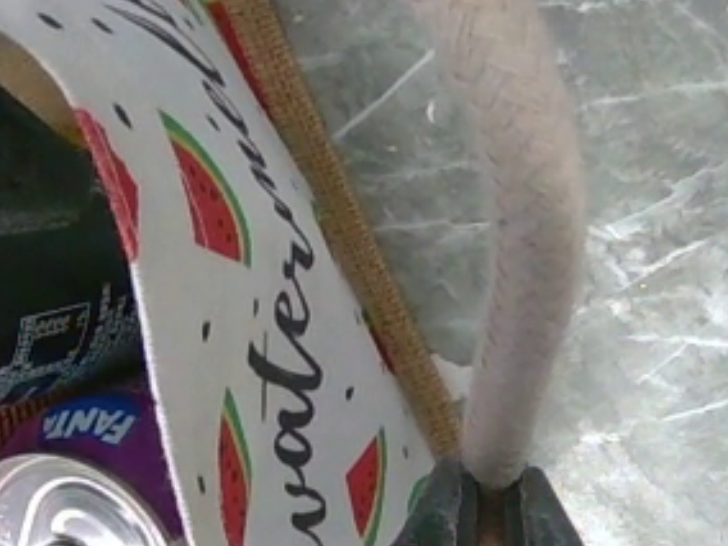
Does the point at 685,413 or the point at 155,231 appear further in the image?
the point at 685,413

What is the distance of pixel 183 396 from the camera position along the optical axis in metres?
0.161

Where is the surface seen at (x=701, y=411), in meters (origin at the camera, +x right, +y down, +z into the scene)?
(0.092, 0.038, 0.263)

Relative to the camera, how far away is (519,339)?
11.0cm

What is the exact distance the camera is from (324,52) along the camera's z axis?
11.39 inches

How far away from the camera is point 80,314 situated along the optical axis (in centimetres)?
20.6

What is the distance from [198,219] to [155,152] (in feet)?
0.042

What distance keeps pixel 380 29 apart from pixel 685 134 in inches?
3.45

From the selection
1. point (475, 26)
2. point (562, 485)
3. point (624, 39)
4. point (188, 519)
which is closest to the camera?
point (475, 26)

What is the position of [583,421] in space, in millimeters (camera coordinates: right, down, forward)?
(62, 42, 277)

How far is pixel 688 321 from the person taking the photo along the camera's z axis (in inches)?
10.27

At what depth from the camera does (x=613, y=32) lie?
0.845 ft

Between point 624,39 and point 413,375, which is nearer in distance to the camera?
point 624,39

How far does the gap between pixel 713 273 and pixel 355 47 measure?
116 millimetres

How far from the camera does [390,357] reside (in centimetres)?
28.9

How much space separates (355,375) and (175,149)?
0.203ft

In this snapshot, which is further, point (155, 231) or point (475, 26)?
point (155, 231)

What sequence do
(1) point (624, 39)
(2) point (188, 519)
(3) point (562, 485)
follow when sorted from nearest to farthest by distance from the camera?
(2) point (188, 519), (1) point (624, 39), (3) point (562, 485)

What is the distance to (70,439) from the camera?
0.206m

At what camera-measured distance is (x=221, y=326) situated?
17.3cm

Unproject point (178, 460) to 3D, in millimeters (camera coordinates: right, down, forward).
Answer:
(-28, 29, 158)

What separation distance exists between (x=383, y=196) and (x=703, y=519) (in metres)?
0.128

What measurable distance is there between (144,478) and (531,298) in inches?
4.56
